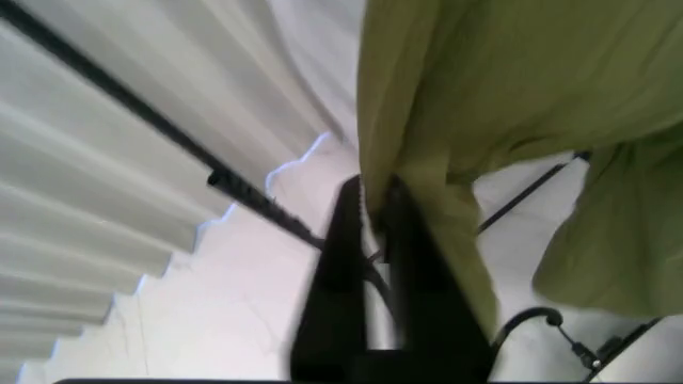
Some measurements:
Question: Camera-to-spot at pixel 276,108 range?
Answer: 4.2 ft

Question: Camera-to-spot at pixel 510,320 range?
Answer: 3.0 ft

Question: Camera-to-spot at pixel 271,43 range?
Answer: 3.5 ft

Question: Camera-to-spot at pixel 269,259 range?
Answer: 4.4 ft

